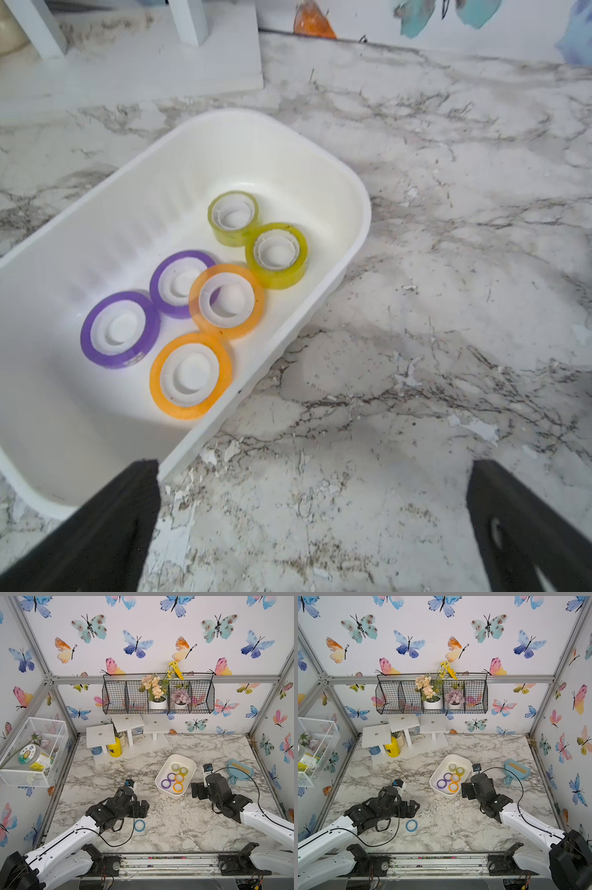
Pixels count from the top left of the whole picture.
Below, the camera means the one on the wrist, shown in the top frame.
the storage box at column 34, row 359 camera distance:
21.5 centimetres.
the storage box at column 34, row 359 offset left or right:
Left: 17.7 centimetres.
